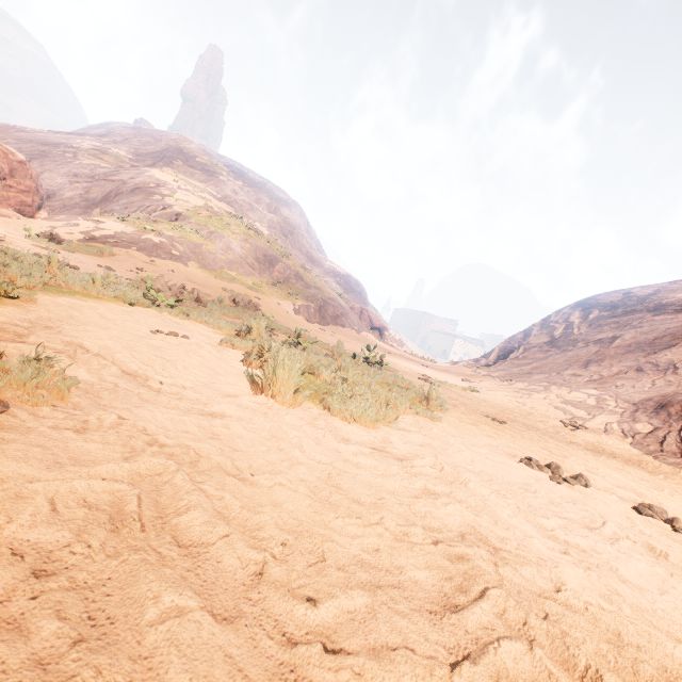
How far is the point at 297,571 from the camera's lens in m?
1.10

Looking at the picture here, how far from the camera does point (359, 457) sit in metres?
2.21

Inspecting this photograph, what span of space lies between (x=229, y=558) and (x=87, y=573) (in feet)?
1.18

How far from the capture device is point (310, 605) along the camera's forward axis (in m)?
0.96

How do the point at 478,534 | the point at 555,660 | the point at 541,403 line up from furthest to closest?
the point at 541,403, the point at 478,534, the point at 555,660

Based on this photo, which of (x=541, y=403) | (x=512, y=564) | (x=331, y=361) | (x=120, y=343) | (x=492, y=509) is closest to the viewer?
(x=512, y=564)

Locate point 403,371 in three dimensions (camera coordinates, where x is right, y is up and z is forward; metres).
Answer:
(2.04, -0.99, 11.15)

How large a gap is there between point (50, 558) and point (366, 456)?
175cm

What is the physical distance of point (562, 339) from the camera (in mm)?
26016

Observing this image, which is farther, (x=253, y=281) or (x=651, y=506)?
(x=253, y=281)

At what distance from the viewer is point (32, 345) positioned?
2.19 metres

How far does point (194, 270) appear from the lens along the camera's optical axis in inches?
717

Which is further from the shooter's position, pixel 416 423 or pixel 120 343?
pixel 416 423

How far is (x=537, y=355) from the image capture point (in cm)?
2548

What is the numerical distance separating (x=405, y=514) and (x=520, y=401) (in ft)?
34.3

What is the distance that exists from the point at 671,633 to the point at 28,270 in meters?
6.91

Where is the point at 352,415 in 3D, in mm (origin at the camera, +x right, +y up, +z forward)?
(102, -676, 3111)

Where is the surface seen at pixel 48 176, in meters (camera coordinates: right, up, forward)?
(-27.40, 15.42, 31.94)

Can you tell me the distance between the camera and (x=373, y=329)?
3644cm

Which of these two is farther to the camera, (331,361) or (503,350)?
(503,350)

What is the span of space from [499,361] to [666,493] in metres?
25.0

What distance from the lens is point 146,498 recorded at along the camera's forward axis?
1181 mm

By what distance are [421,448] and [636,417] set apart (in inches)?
344
